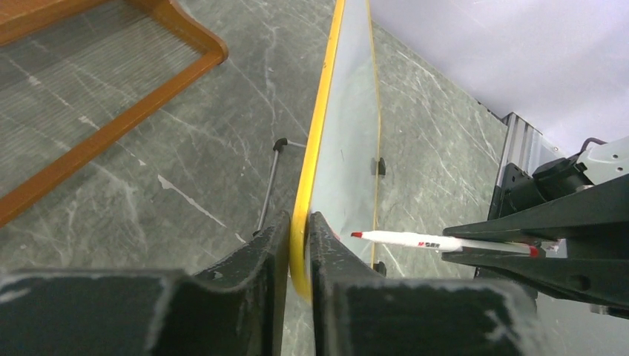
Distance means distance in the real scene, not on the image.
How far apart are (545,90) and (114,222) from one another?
848 mm

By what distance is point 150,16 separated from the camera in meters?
0.481

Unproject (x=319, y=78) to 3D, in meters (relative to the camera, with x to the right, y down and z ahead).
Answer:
(0.010, -0.179, 0.564)

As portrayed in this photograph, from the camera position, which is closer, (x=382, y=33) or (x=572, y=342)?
(x=572, y=342)

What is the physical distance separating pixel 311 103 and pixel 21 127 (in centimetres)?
37.0

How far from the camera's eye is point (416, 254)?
0.462 meters

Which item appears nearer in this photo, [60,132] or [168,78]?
[60,132]

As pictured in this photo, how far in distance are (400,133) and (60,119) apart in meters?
0.494

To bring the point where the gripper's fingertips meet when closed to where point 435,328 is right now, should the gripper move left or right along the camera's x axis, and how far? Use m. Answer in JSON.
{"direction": "right", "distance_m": 0.018}

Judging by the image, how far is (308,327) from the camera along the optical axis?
356 millimetres

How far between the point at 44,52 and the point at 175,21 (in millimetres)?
169

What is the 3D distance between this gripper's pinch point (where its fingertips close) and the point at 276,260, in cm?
5.2

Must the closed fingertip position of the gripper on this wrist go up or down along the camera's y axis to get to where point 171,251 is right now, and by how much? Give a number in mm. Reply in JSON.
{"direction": "down", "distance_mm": 59}

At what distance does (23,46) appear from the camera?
38.3cm

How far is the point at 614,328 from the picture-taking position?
542 millimetres

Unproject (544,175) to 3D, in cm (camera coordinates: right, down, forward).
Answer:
(37.3, -0.8, 51.1)

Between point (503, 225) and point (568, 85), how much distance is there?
68.4 cm

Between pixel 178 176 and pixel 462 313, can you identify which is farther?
pixel 178 176

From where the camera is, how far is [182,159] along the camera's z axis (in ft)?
1.293

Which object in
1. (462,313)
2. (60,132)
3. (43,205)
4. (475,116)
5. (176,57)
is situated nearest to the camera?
(462,313)

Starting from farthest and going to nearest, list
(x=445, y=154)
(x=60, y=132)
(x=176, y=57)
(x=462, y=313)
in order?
(x=445, y=154), (x=176, y=57), (x=60, y=132), (x=462, y=313)

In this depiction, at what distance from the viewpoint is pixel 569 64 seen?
649mm

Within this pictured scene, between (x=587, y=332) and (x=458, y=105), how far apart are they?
18.38 inches

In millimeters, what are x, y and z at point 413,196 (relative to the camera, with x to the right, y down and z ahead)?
(160, 26, 514)

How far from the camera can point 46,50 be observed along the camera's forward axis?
39.2 centimetres

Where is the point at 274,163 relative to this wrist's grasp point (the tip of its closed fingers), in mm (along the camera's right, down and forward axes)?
(-48, -40, 292)

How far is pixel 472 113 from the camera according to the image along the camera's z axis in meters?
0.706
